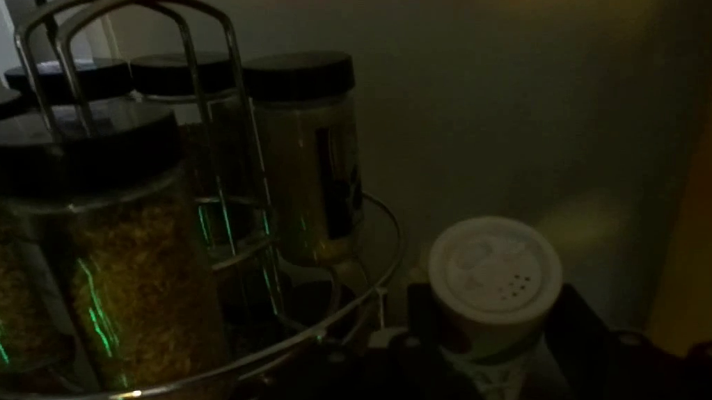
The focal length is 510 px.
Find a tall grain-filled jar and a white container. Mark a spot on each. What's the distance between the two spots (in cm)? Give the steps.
Tall grain-filled jar: pixel (89, 186), depth: about 11.8 cm
White container: pixel (495, 264), depth: about 16.0 cm
Offset across the image: about 10.4 cm
Depth offset = 16.0 - 11.8 = 4.2 cm
Distance = sqrt(offset across the image^2 + depth offset^2) = sqrt(10.4^2 + 4.2^2) = 11.2 cm
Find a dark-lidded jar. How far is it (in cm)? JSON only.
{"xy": [12, 341], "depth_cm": 17.7}
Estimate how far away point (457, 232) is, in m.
0.168
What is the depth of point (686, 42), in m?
0.242
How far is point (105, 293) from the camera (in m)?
0.131
